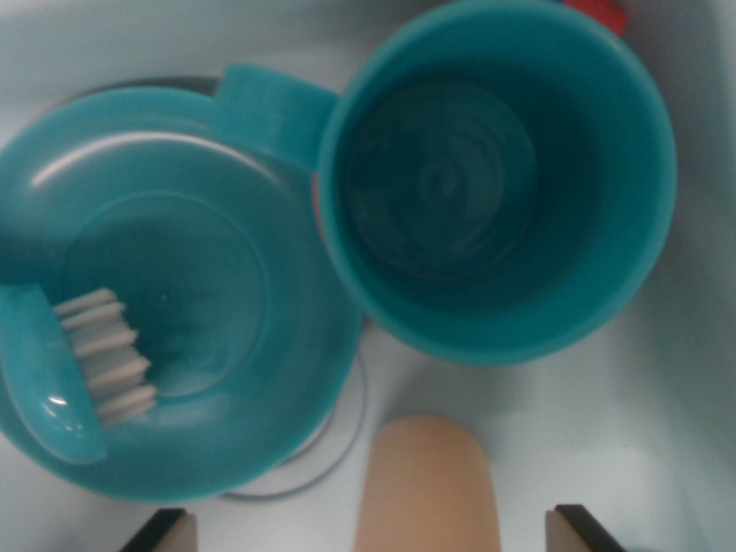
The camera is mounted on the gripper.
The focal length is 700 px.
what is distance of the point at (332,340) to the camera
16.7 cm
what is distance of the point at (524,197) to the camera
15.2 cm
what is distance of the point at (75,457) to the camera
14.8 cm
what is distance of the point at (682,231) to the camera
14.0 cm
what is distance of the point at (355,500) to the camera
18.5 cm
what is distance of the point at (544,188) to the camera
14.9 cm
